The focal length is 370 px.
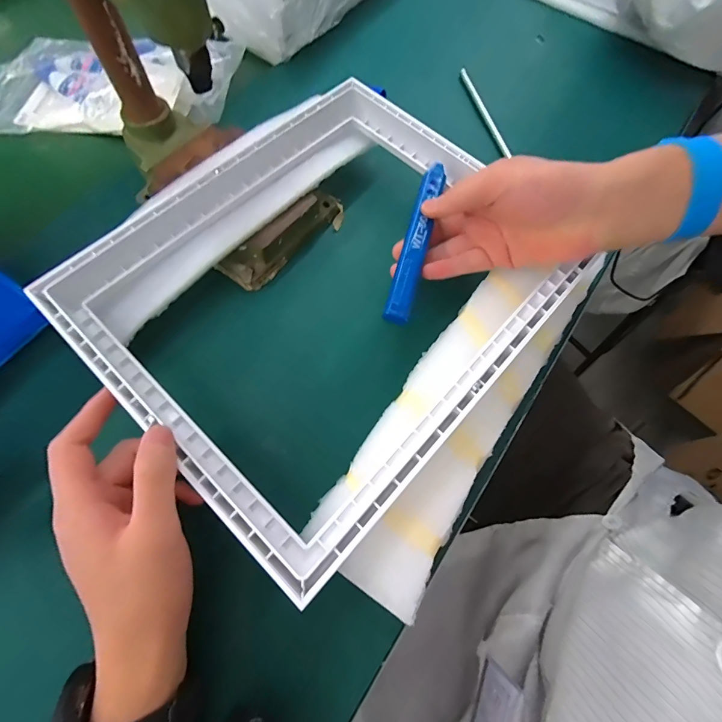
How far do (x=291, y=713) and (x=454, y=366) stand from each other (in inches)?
9.40

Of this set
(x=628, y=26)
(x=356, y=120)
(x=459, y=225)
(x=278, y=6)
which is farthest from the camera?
(x=628, y=26)

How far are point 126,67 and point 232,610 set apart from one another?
0.41 m

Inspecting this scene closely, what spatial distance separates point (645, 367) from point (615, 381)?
84 mm

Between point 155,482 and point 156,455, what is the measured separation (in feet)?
0.05

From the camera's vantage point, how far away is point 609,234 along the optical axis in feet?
0.82

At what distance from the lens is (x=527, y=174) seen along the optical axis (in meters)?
0.24

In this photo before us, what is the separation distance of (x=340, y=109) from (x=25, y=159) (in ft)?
1.08

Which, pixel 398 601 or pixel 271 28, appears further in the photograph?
pixel 271 28

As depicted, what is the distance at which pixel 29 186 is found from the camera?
375mm

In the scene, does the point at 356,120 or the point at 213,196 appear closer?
the point at 213,196

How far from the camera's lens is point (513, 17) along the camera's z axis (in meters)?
0.52

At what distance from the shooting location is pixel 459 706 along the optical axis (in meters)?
0.36

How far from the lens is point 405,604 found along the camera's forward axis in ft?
0.70

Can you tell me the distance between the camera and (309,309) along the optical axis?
34.3 cm

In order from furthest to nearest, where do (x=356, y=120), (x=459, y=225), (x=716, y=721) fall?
(x=356, y=120) → (x=459, y=225) → (x=716, y=721)

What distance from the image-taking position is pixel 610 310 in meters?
0.82

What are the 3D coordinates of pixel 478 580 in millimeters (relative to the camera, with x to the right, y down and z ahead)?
(127, 239, 401)

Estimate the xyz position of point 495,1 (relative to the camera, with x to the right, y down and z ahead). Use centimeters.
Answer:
(19.1, -51.1, 52.4)

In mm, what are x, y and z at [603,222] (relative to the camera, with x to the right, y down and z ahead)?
(160, -92, 244)

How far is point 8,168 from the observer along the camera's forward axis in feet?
1.23
